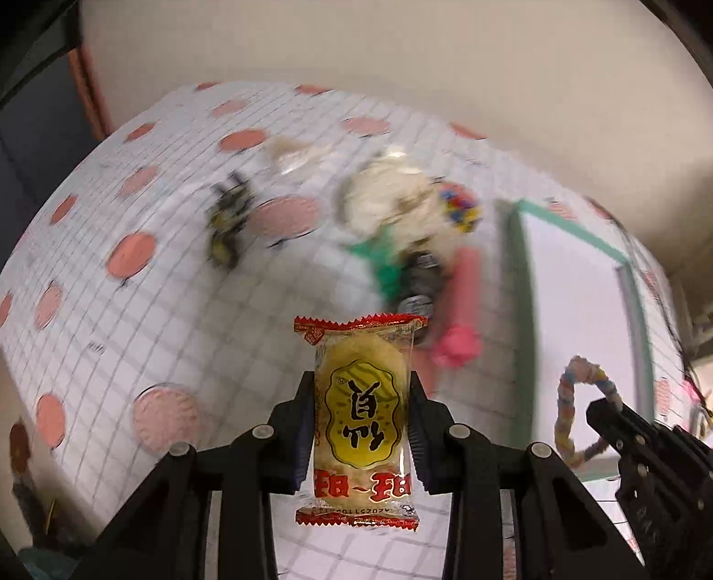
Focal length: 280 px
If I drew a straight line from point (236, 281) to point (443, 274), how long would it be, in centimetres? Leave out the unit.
17.2

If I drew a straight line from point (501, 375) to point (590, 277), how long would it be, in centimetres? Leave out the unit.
21.4

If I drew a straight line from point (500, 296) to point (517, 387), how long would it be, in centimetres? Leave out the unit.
8.8

